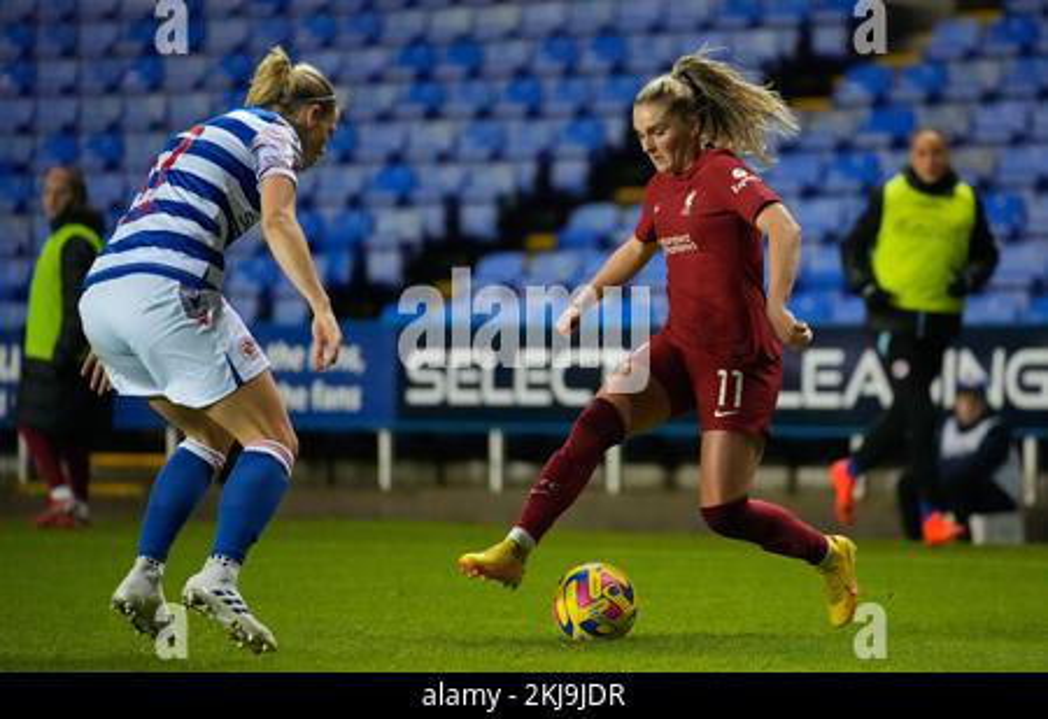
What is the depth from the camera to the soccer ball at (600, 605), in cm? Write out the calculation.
Opposite edges: (553, 601), (637, 601)
Actual span across the line of sight ≈ 26.8 cm
Apparent span = 637 - 553 = 84 px
Focal length ≈ 2140 px
Distance = focal length × actual span / apparent span = 2140 × 26.8 / 84 = 682.8 cm
